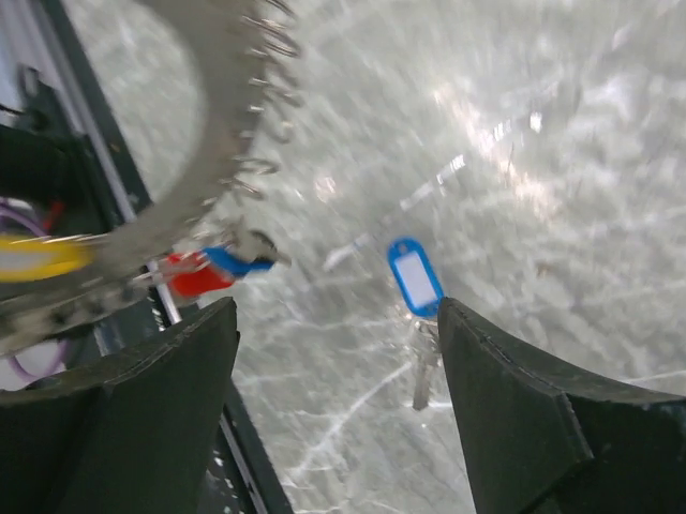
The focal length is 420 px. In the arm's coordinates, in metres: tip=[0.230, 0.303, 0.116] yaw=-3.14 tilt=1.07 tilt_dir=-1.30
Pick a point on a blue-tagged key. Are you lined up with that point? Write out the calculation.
Blue-tagged key: pixel (414, 275)
Going straight down, the gripper lands at: (422, 309)
Offset right in the image ≈ -0.005 m
Offset up in the image ≈ 0.019 m
Image right, in the arm's axes = (cos(yaw), sin(yaw)) = (cos(-3.14), sin(-3.14)) = (-1.000, -0.002)
Image up, in the arm's axes = (-sin(yaw), cos(yaw)) = (0.002, -1.000)
Move = offset right · image right + offset up · image up = -0.005 · (-1.000, -0.002) + 0.019 · (0.002, -1.000) = (0.005, -0.019) m
Goal = tip + move = (0.230, 0.303) + (0.005, -0.019) = (0.235, 0.284) m
Distance to move = √(0.005² + (-0.019)²) = 0.01965 m
Lined up (within 0.02 m)? 0.01965 < 0.02, so yes
